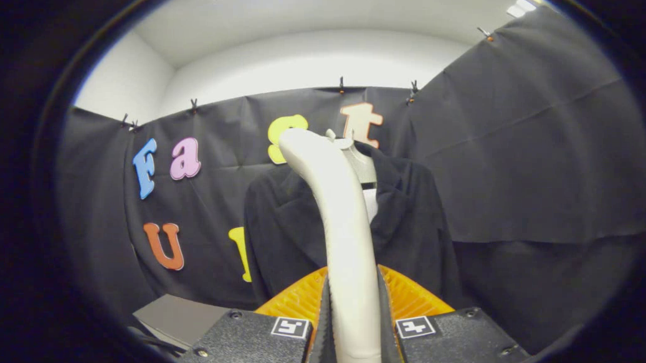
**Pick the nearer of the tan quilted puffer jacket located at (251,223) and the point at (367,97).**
No tan quilted puffer jacket in view, so I can't say.

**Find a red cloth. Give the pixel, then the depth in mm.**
The camera can't see the red cloth from here.

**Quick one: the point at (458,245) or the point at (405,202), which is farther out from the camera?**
The point at (458,245) is deeper.

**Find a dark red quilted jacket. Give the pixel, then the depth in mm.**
I can't spot any dark red quilted jacket.

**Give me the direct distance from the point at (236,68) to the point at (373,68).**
Estimated: 817 millimeters.

